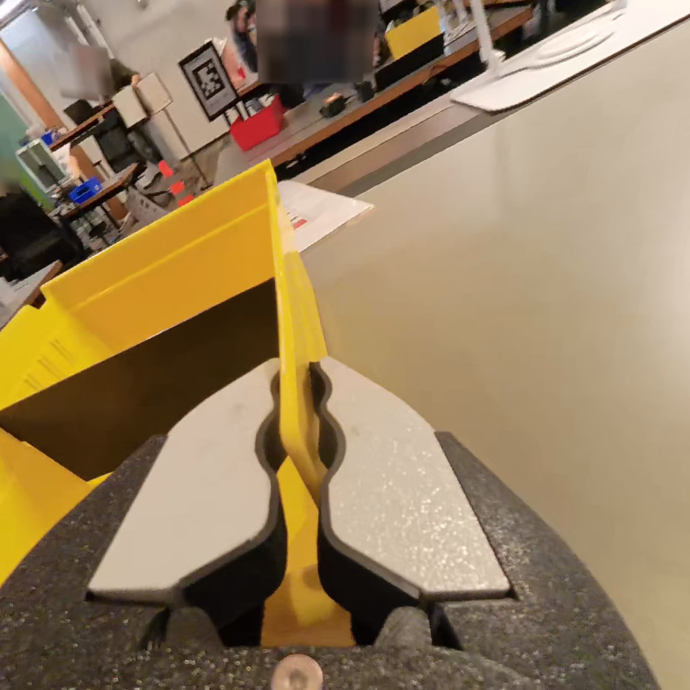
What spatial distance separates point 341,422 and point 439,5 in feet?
6.56

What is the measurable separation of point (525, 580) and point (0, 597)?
80 millimetres

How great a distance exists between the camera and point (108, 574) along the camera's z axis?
0.06 meters

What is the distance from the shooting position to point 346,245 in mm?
406

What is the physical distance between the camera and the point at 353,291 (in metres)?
0.34

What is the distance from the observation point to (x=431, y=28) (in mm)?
1834

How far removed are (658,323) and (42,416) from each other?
1.066 ft

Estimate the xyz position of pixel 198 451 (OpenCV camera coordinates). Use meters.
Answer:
(-0.032, 0.023, 0.084)

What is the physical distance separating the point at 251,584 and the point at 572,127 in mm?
447

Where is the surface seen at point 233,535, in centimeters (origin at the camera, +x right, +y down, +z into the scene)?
(-1.9, 3.3, 6.6)

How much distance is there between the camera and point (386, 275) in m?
0.34

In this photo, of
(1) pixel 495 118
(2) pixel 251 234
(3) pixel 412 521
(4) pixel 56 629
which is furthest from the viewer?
(1) pixel 495 118

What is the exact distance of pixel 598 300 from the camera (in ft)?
0.77

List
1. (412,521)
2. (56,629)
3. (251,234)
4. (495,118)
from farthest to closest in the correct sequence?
(495,118) → (251,234) → (412,521) → (56,629)

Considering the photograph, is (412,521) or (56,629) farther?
(412,521)

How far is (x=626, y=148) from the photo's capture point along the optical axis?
1.112 feet

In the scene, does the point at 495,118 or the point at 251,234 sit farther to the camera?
the point at 495,118

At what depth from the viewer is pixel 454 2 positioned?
5.801 feet

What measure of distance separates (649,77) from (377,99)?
1.34 meters

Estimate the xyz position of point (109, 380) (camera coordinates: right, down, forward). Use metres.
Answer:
(-0.136, 0.021, 0.225)

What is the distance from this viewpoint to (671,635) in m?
0.12

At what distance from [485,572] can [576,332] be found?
0.19m
